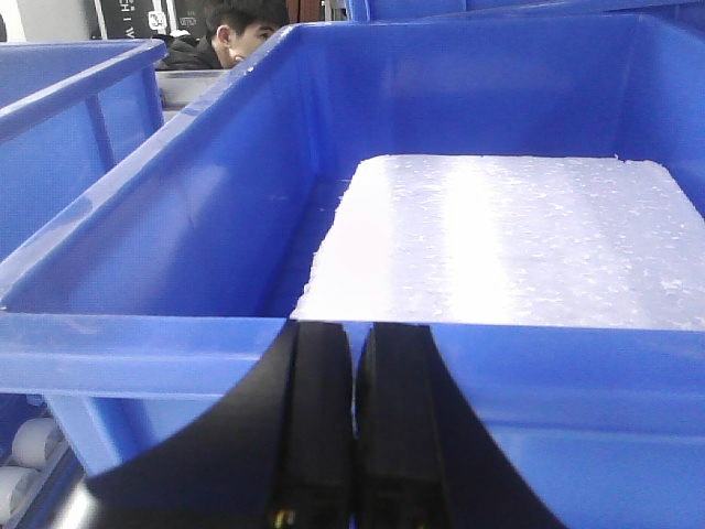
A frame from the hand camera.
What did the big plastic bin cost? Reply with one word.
Unknown
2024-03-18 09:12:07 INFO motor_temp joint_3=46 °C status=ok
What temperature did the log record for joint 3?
46 °C
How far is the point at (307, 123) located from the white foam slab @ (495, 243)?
28.3 cm
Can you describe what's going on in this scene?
A black two-fingered gripper is positioned over the near edge of a large blue plastic bin with a flat white slab inside. Another blue bin stands to the left, with white rollers below. In the background, a dark-haired person is partly visible behind the bins.
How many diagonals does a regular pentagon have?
A regular pentagon has five diagonals.
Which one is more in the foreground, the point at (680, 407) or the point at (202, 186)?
the point at (680, 407)
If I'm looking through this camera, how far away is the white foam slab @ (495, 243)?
34.7 cm
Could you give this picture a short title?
Gripper Over a Blue Bin
